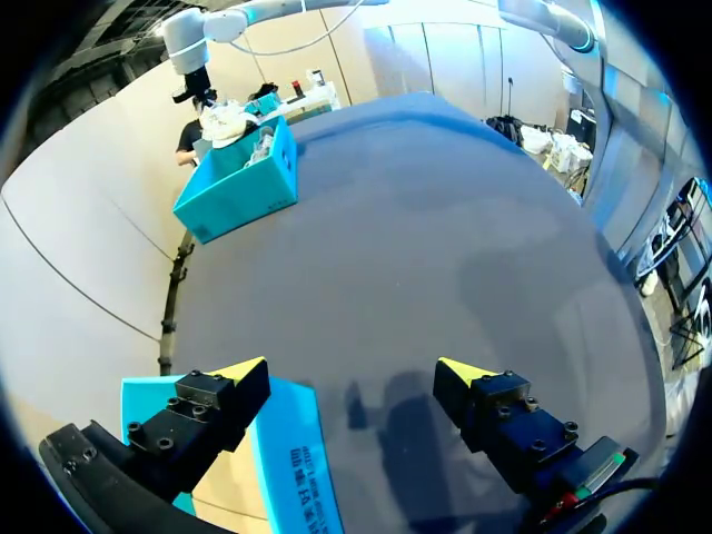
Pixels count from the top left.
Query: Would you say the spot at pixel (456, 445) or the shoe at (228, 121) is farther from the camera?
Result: the shoe at (228, 121)
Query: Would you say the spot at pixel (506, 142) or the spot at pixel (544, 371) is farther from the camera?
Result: the spot at pixel (506, 142)
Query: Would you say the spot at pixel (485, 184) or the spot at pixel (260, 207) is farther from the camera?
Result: the spot at pixel (260, 207)
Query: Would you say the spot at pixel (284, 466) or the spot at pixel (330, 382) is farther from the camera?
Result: the spot at pixel (330, 382)
